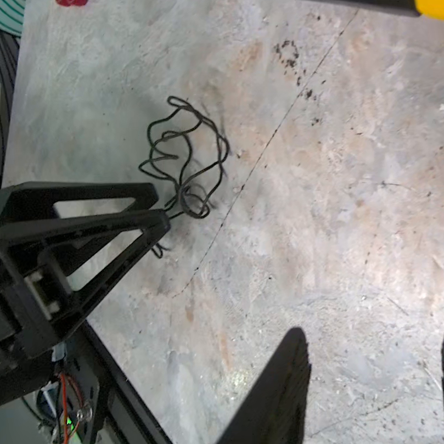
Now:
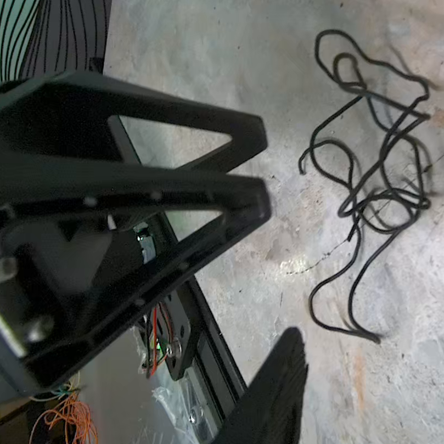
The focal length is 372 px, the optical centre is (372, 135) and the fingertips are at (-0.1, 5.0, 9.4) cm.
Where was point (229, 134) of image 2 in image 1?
[133, 197]
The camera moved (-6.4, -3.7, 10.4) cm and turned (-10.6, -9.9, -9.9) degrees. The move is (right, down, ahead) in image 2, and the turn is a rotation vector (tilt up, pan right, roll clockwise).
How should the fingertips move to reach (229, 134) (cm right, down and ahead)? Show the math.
In image 1: (133, 197)
Lens distortion: small, but non-square pixels can throw off triangulation
Depth by eye ≈ 15.9 cm
Right of the camera = (x − centre x) × depth ÷ focal length = (229 − 372) × 15.9 ÷ 372 = -6.1 cm
Down from the camera = (y − centre y) × depth ÷ focal length = (134 − 135) × 15.9 ÷ 372 = 0.0 cm
Offset = (right, down, depth) − fingertips = (-6.1, 0.0, 15.9) − (-0.1, 5.0, 9.4) = (-6.0, -5.0, 6.5) cm
Between the fingers? no
